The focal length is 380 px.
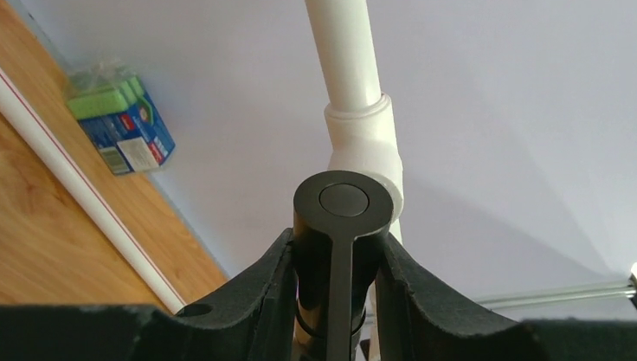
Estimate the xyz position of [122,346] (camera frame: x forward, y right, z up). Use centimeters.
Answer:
(3.3, -1.7, -1.4)

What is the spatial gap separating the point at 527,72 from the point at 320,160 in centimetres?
34.4

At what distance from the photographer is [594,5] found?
1.530 ft

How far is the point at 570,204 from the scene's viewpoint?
71.0cm

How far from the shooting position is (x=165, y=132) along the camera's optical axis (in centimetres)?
57.2

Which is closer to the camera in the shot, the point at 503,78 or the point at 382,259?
the point at 382,259

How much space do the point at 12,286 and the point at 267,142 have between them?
0.360m

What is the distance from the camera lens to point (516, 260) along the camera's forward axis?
0.834 m

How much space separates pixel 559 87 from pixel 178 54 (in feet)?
1.813

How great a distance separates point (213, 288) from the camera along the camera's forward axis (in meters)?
0.777

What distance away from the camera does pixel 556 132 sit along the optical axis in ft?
1.958

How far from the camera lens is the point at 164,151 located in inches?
22.06

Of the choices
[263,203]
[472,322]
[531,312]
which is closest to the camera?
[472,322]

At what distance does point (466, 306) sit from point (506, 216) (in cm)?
74.7

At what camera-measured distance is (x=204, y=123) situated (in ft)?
1.935

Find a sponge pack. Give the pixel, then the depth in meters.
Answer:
[119, 123], 0.505 meters

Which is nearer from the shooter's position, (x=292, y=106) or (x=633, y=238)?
(x=292, y=106)

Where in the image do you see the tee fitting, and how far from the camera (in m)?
[365,140], 0.180 m

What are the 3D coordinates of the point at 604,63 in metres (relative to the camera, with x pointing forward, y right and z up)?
(0.519, 0.417, 0.171)
